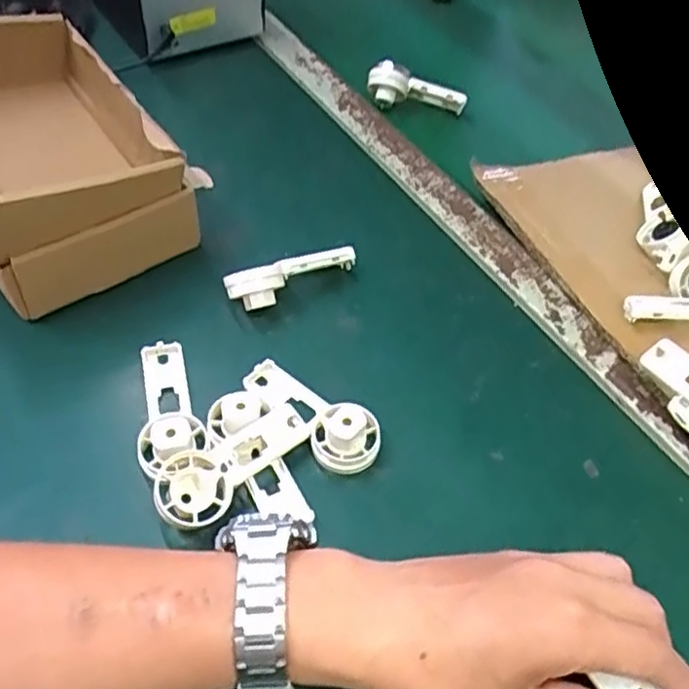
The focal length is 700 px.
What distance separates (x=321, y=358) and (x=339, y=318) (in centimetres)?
3.5

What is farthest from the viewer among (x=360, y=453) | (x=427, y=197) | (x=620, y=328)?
(x=427, y=197)

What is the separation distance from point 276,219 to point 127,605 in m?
0.317

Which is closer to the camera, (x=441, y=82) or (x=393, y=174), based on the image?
(x=393, y=174)

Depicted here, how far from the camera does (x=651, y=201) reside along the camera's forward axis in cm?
56.4

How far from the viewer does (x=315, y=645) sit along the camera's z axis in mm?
290

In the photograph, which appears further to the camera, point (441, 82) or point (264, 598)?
point (441, 82)

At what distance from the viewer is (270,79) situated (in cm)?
67.4

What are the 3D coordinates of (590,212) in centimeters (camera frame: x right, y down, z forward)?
(19.7, -10.6, 56.3)

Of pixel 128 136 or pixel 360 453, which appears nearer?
pixel 360 453

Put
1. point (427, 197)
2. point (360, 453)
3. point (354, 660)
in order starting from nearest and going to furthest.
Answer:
point (354, 660) → point (360, 453) → point (427, 197)

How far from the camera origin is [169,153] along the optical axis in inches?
17.70

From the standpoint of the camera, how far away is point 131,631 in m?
0.287

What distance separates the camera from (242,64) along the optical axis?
2.289 ft

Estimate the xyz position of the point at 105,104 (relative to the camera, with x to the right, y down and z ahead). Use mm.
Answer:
(-169, -170, 497)

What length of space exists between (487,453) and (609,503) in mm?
74

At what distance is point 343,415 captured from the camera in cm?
39.7

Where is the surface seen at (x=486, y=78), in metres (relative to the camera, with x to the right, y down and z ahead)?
(0.146, -0.275, 0.724)

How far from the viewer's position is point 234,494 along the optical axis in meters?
0.378

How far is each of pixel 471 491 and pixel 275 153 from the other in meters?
0.361

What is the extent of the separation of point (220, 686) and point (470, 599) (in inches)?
4.46

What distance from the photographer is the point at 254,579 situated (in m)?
0.303
